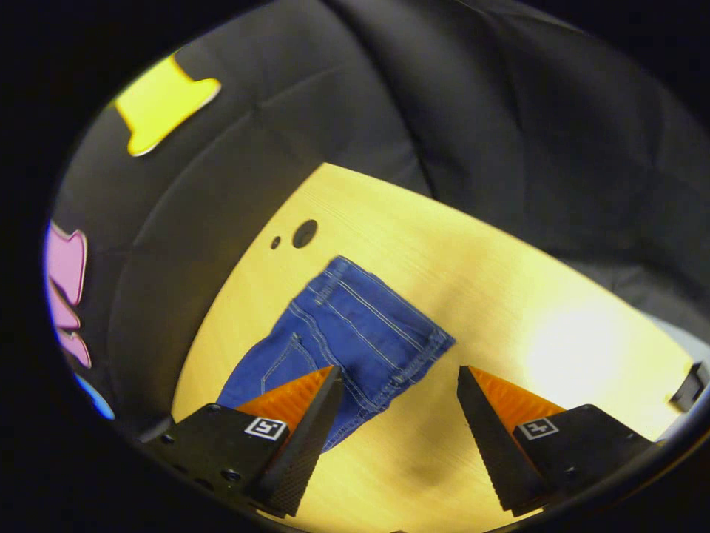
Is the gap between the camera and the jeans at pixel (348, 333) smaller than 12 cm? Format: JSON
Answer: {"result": false}
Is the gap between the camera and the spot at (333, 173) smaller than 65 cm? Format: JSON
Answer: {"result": true}
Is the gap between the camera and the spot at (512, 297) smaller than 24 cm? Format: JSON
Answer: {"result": true}
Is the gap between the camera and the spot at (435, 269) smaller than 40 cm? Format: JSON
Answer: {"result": true}
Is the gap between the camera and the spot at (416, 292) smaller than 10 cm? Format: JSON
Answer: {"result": false}
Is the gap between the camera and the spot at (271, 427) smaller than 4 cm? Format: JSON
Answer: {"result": false}
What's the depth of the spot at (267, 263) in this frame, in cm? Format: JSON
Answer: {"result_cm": 39.1}
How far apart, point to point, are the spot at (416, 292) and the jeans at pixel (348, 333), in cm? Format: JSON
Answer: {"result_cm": 8.4}
